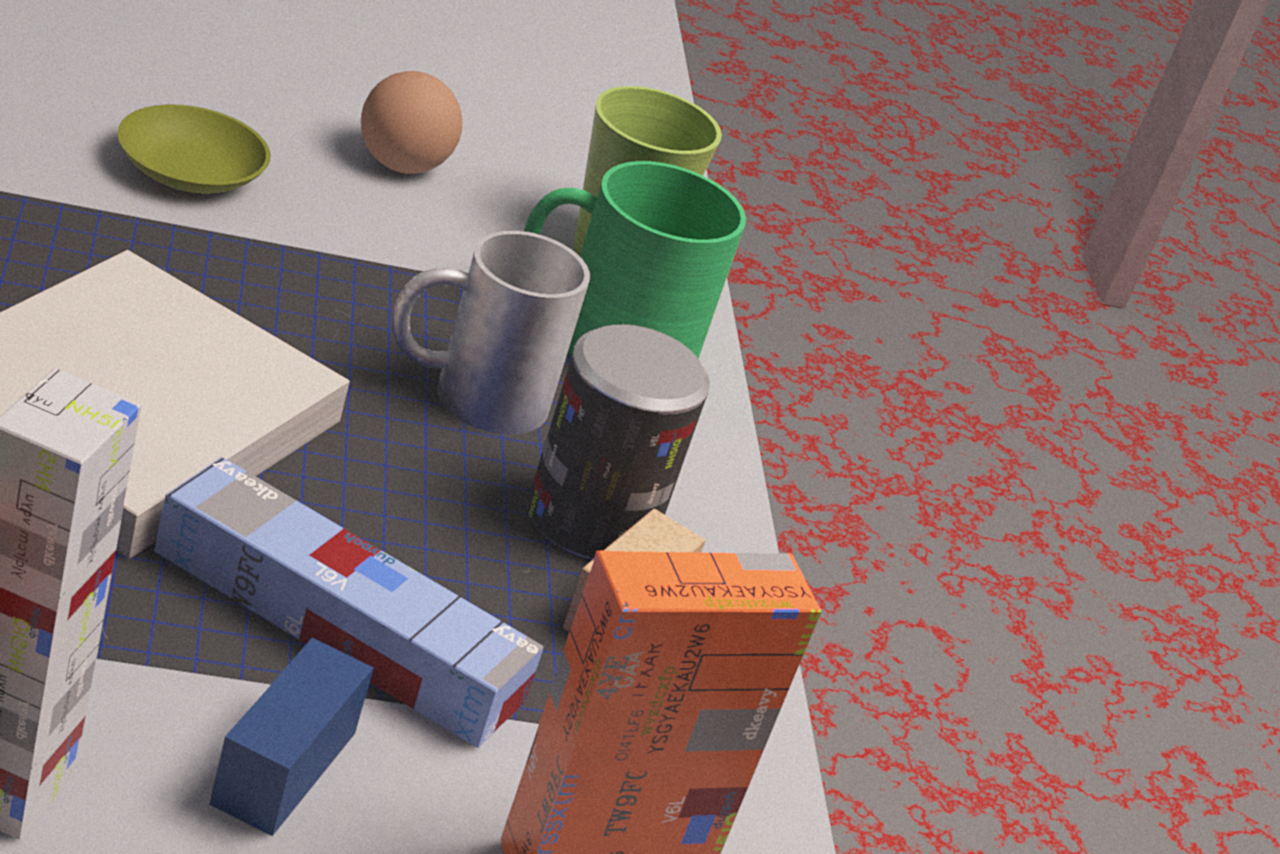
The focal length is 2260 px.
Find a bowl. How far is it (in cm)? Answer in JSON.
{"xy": [193, 147], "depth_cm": 144.1}
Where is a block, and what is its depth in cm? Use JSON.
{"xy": [290, 736], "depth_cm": 98.8}
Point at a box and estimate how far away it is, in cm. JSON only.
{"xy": [348, 599], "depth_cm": 107.7}
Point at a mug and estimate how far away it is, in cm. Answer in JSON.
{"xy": [647, 258], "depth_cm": 131.3}
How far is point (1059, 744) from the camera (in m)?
2.42
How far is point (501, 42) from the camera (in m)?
1.69
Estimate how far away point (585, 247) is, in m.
1.35
